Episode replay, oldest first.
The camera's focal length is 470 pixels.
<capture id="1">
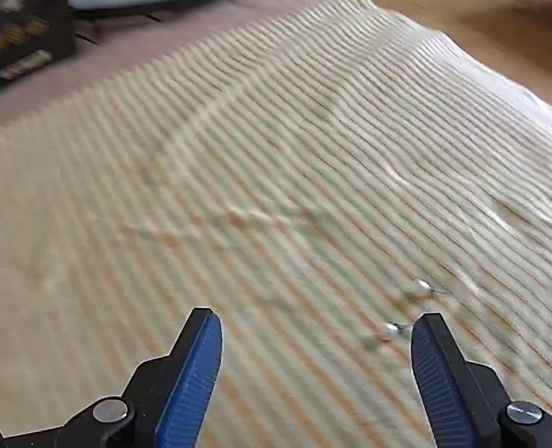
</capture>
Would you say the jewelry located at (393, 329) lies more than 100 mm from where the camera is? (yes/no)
Yes

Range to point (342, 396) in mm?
195

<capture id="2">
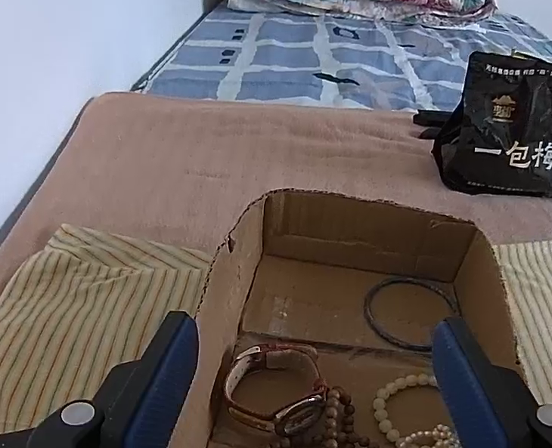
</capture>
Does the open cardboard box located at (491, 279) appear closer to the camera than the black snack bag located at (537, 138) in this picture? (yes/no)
Yes

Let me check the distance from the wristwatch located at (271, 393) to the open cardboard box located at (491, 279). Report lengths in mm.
158

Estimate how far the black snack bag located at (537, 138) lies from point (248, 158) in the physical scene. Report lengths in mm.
308

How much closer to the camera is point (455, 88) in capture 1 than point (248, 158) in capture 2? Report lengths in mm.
127

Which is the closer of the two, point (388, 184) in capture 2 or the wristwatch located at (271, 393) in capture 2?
wristwatch located at (271, 393) in capture 2

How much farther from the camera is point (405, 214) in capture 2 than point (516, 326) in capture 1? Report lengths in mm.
110

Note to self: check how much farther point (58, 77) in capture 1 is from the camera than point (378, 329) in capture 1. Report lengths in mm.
153

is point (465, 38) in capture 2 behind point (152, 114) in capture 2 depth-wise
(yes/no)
Yes

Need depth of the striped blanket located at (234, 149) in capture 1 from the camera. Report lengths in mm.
298

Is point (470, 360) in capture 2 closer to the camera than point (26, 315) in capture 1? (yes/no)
Yes

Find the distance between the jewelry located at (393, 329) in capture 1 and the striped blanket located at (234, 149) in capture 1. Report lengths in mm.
152

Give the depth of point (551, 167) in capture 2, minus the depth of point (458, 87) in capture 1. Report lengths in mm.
77

